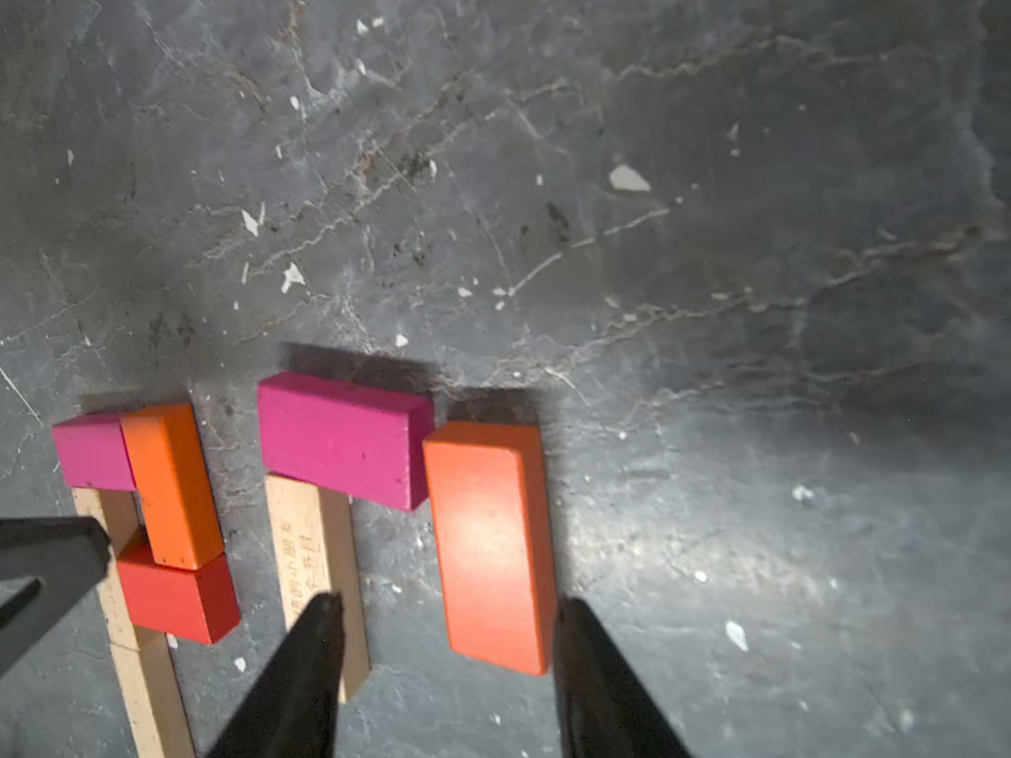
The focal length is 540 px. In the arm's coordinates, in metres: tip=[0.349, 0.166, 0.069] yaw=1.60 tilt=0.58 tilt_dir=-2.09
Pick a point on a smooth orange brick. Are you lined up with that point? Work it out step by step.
Smooth orange brick: at (491, 548)
Spot straight below the gripper: (570, 473)
Offset right in the picture ~ -0.017 m
Offset up in the picture ~ -0.019 m
Picture right, in the arm's axes = (cos(yaw), sin(yaw)) = (cos(1.60), sin(1.60)) = (-0.029, 1.000)
Picture up, in the arm's axes = (-sin(yaw), cos(yaw)) = (-1.000, -0.029)
Move = offset right * picture right + offset up * picture up = -0.017 * (-0.029, 1.000) + (-0.019) * (-1.000, -0.029) = (0.019, -0.016) m
Target = tip + move = (0.349, 0.166) + (0.019, -0.016) = (0.368, 0.150) m
Length of the move = sqrt(0.019**2 + (-0.016)**2) = 0.025 m
Lined up (within 0.02 m)? 0.025 >= 0.02, so no
